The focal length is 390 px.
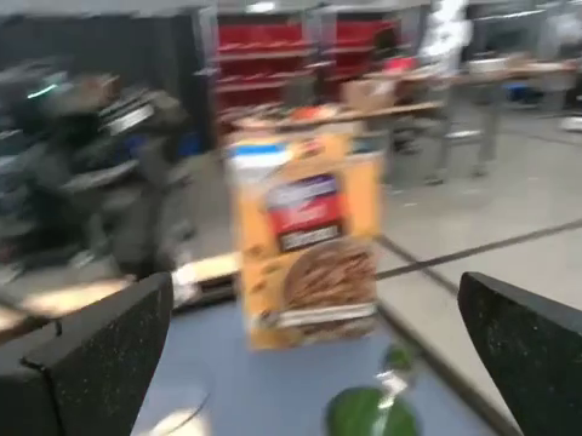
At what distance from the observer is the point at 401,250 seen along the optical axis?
2.68 meters

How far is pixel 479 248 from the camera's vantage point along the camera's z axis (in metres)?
2.66

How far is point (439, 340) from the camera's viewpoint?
1.85 meters

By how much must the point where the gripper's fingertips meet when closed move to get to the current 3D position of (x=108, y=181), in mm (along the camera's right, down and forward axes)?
(-207, -60, 310)

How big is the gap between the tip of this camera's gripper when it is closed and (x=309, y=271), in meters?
0.47

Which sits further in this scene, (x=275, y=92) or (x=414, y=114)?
(x=275, y=92)

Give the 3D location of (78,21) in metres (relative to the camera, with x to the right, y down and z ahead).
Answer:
(-2.144, -1.987, 3.804)

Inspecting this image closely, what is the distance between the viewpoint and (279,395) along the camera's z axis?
529mm

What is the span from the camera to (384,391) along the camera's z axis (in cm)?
39.4

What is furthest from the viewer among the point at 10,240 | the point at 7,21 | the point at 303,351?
the point at 7,21

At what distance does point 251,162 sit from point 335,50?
4390 mm

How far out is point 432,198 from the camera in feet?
11.63

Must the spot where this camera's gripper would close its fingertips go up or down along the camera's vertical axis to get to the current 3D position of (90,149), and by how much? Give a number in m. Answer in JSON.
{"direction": "up", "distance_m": 0.093}

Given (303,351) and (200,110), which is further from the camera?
(200,110)

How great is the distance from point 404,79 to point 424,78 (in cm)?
28.0

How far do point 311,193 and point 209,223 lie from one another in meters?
2.76

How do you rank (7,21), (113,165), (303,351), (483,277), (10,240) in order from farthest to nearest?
(7,21) > (10,240) > (303,351) > (113,165) > (483,277)

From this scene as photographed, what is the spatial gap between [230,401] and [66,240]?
2622mm

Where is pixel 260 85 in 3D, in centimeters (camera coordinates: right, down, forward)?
(-35.1, -149.5, 437.2)

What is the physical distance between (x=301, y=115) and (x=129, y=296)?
318.8 cm

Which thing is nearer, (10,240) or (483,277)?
(483,277)

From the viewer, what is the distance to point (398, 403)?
1.262 feet

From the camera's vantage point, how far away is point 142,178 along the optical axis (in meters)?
0.45

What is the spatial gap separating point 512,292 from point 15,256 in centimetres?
319.6

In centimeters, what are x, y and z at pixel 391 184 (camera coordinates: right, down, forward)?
(98.8, -33.0, 389.8)

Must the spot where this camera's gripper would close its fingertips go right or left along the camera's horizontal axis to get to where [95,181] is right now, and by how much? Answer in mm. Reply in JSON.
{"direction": "left", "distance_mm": 214}

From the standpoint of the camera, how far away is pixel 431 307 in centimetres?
208.0
